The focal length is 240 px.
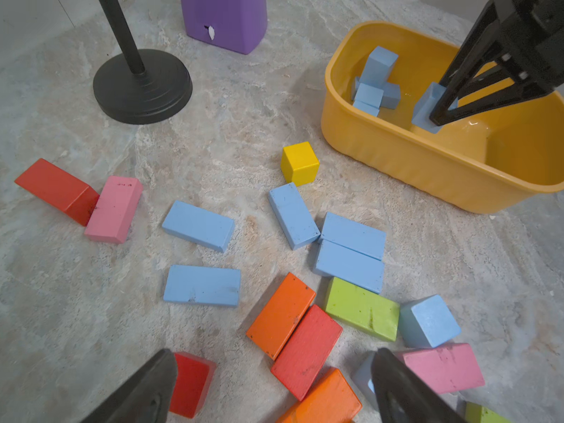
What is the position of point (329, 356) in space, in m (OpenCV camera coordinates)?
(0.037, 0.108, 0.186)

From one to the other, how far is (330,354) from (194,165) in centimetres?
21.2

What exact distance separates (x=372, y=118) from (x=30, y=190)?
297 millimetres

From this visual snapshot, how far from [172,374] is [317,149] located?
241mm

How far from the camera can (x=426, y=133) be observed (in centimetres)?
29.8

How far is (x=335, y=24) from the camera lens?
38.8 cm

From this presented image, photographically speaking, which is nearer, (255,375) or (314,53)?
(255,375)

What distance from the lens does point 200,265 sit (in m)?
0.209

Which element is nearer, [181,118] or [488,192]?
[488,192]

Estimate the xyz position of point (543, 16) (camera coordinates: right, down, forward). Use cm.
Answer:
(18.0, -12.5, 17.4)

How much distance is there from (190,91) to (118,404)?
30.2cm

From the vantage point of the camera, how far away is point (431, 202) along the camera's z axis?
0.260 m

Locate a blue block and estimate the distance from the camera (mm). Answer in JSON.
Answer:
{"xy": [423, 111], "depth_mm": 245}

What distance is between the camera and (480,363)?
19.6 centimetres

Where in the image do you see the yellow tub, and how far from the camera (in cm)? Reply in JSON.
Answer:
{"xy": [404, 149], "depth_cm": 22.6}

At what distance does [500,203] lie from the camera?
0.228 m

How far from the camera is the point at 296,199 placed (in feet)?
0.751

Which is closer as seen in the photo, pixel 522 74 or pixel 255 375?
pixel 255 375

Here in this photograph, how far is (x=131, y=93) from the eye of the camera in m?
0.265
